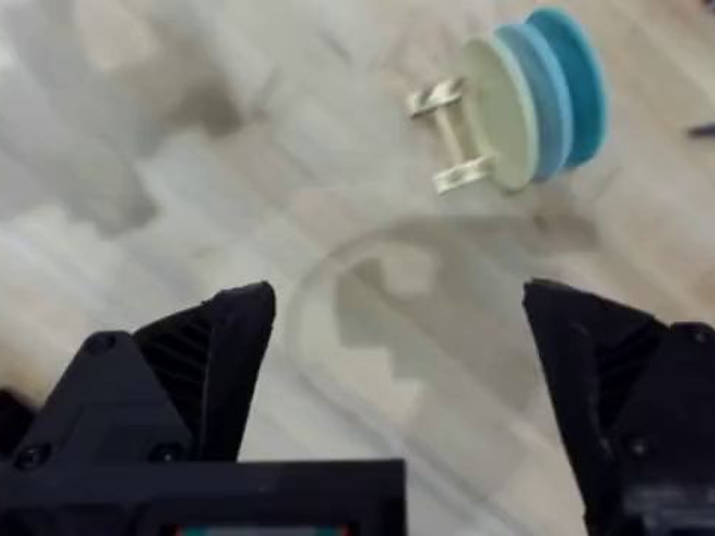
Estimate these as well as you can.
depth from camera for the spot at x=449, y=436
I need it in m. 0.485 m
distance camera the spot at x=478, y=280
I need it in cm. 46.9 cm
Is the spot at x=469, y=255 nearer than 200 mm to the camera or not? Nope
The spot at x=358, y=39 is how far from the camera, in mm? 451 mm
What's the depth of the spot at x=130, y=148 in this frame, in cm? 46.8 cm
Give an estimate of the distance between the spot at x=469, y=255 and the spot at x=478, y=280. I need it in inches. 0.9 in
